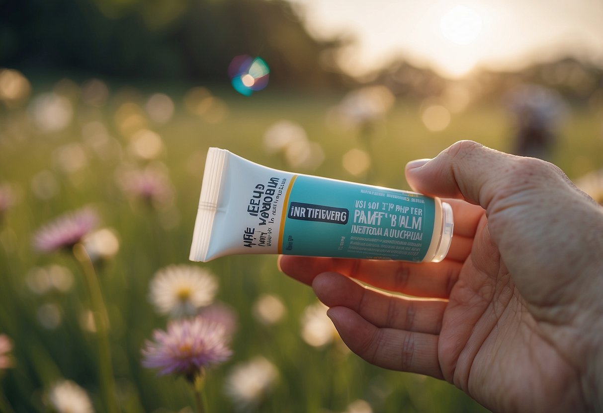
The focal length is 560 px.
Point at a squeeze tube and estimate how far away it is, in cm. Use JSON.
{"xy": [312, 216], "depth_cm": 22.3}
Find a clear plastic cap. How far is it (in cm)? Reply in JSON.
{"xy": [444, 234], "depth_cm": 23.6}
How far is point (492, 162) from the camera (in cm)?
22.1
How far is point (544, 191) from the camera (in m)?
0.209
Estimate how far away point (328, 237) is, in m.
0.225
